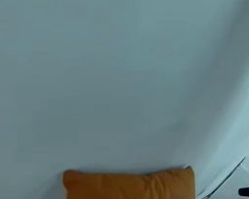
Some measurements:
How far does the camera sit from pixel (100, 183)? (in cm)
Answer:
21.4 cm
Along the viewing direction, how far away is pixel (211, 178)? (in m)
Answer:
0.821 m
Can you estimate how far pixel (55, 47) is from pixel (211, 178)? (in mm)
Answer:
1138 mm
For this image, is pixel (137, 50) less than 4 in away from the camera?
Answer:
No
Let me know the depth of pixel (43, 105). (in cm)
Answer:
16.3 cm
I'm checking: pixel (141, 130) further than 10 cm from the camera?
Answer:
Yes
